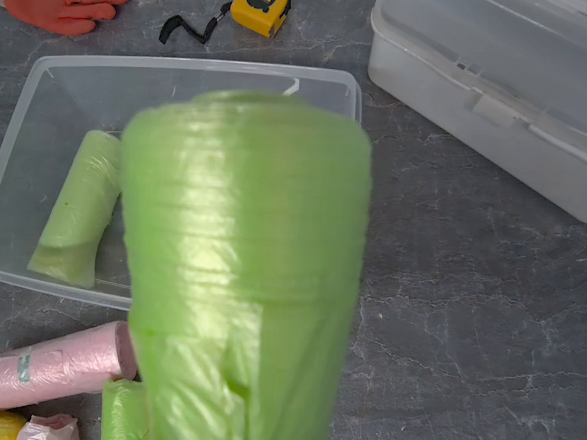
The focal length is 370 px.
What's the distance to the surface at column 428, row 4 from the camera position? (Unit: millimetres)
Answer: It's 325 mm away.
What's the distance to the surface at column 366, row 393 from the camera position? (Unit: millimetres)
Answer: It's 319 mm away.
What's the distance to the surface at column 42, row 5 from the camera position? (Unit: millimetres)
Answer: It's 452 mm away.
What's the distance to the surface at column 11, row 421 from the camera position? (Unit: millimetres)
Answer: It's 272 mm away.
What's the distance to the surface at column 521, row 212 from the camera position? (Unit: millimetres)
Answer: It's 379 mm away.
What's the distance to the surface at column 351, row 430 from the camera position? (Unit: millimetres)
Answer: It's 309 mm away.
